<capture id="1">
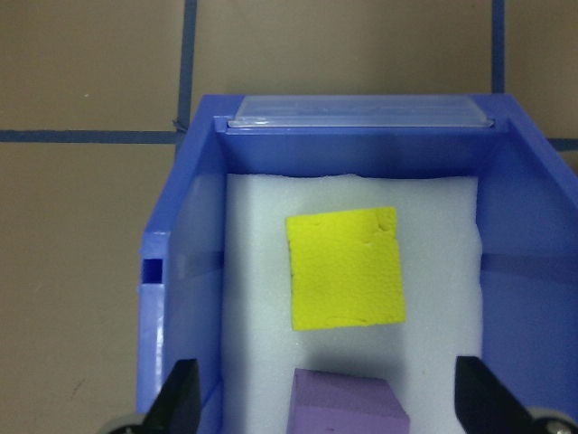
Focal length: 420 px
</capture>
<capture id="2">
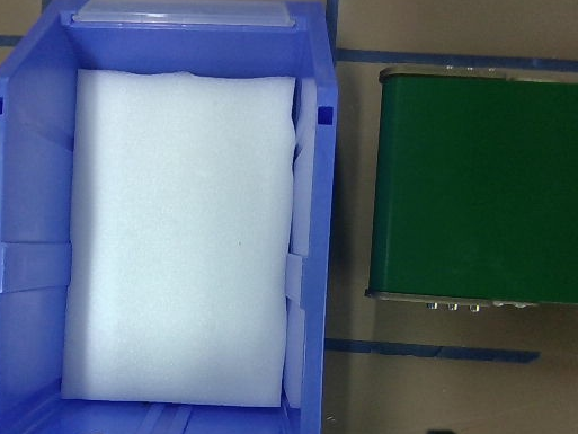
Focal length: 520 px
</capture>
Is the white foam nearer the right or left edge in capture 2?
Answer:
left
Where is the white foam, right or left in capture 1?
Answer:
right
